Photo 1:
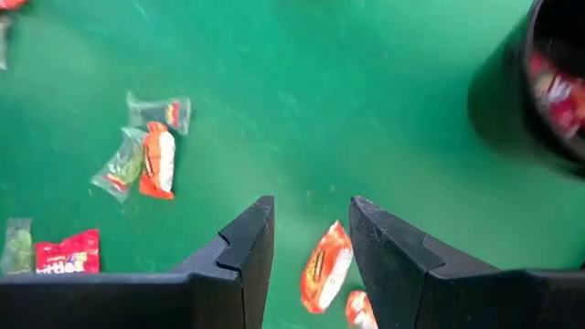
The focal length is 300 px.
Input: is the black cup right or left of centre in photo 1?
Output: right
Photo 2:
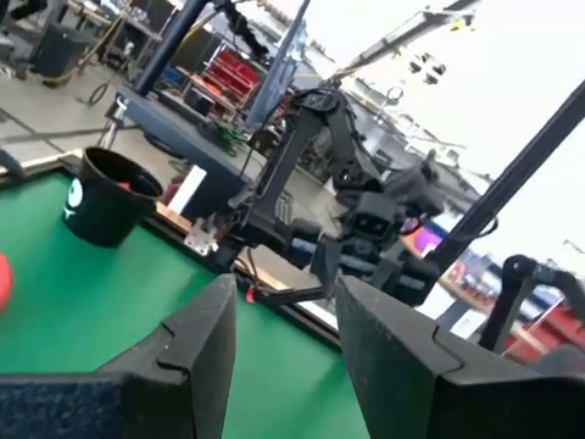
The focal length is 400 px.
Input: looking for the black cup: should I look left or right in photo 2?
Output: left
